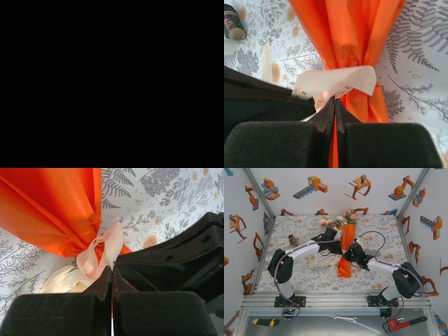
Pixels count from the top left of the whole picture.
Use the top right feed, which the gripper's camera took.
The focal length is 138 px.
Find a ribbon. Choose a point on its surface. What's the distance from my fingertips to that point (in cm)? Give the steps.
Where the fingertips would meet: pixel (335, 101), depth ≈ 14.9 cm
Ribbon: pixel (339, 80), depth ≈ 11.2 cm
Ahead = object depth − fingertip depth = 11.2 − 14.9 = -3.7 cm
Right of the fingertips ≈ 0.4 cm
Down from the fingertips ≈ -2.1 cm
Straight-line distance = √(ahead² + right² + down²) = √((-3.7)² + 0.4² + (-2.1)²) = 4.3 cm
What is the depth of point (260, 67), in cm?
37.4
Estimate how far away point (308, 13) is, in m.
0.154
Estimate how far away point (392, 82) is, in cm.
18.2
